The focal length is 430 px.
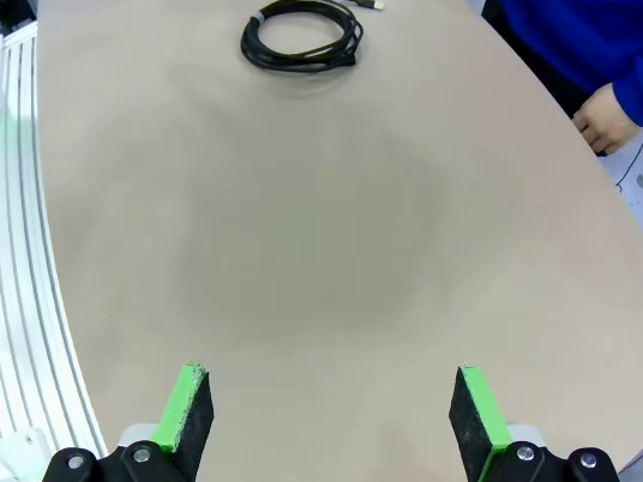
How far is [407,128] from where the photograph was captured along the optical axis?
442 mm

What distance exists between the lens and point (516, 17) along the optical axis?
2.055ft

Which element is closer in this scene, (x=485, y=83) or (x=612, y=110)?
(x=485, y=83)

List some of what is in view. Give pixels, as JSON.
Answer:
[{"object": "cable", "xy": [304, 31]}]

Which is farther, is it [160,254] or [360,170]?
[360,170]

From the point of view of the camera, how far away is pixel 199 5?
51.4cm

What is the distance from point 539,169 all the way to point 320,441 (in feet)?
1.172

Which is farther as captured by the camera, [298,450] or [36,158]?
[36,158]

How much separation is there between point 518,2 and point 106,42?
0.643m

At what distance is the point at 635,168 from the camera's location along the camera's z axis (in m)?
1.579

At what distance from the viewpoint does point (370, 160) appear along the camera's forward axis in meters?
0.424

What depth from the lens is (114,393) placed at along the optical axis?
0.326 meters

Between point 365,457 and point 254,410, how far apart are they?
97 mm

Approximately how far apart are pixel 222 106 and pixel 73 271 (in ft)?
0.751

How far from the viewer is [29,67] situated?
670 mm

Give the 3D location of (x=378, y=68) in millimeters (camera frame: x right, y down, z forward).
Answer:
(66, -200, 474)

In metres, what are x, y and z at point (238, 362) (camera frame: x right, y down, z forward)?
(-0.069, 0.100, 0.343)

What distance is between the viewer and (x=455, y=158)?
1.411ft
